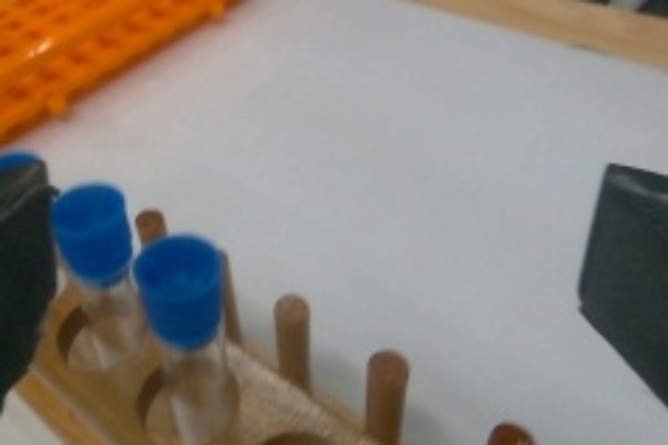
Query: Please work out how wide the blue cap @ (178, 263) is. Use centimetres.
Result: I'd say 1.5 cm.
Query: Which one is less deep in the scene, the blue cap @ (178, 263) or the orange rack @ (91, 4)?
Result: The blue cap.
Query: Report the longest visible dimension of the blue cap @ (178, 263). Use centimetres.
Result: Roughly 2.1 cm at its longest.
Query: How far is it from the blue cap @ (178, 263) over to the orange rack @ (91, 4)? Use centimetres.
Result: I'd say 30.5 cm.
